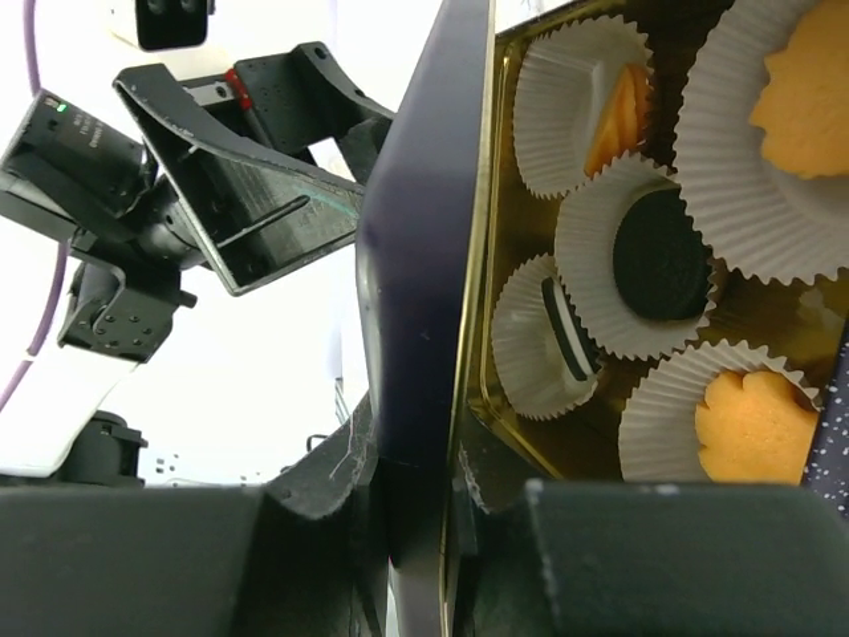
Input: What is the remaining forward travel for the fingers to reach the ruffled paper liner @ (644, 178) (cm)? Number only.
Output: 7.6
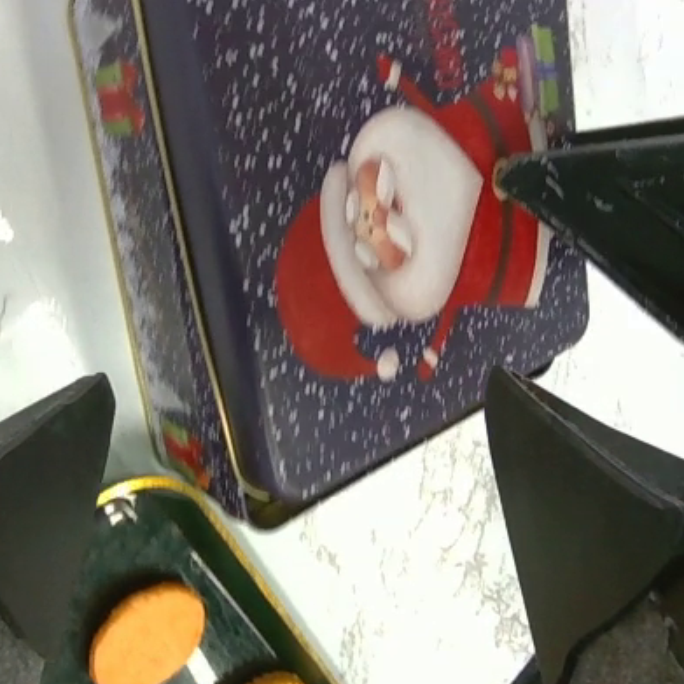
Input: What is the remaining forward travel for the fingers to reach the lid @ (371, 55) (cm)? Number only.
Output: 9.4
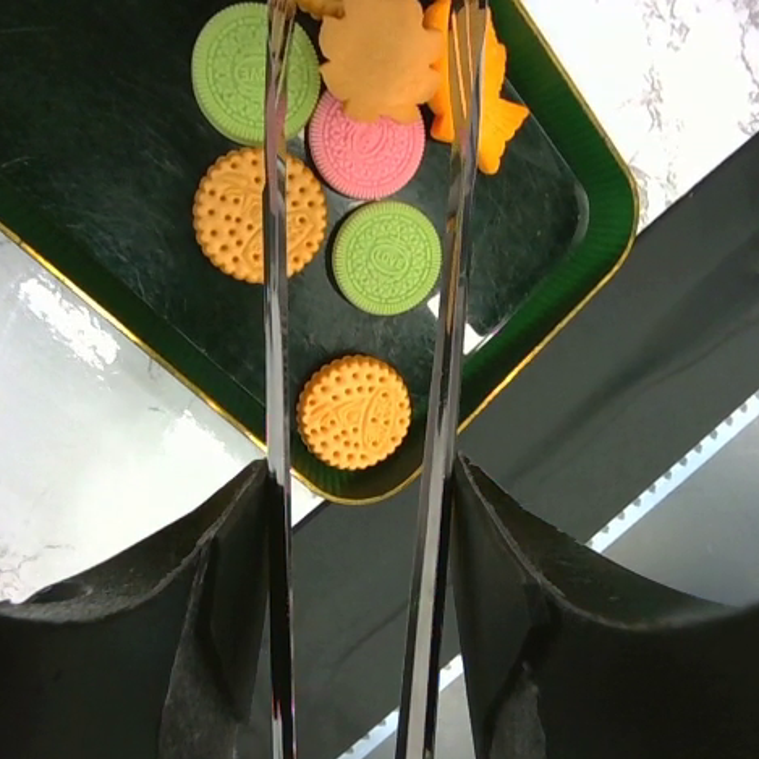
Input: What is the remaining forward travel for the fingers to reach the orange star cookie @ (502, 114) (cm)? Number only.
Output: 15.4
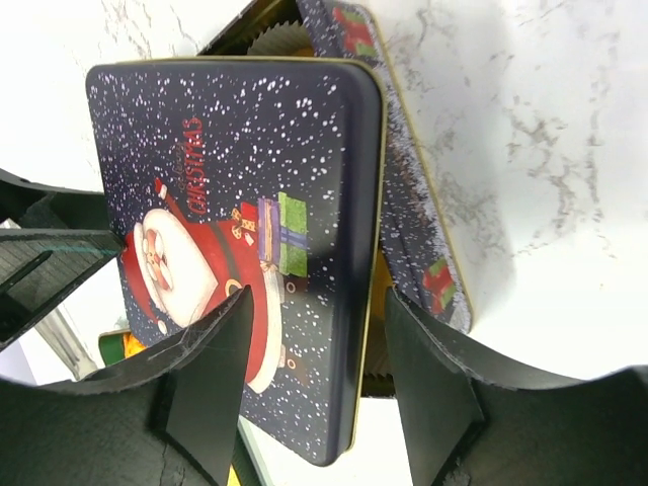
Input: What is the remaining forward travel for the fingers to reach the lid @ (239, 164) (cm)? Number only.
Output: 4.1
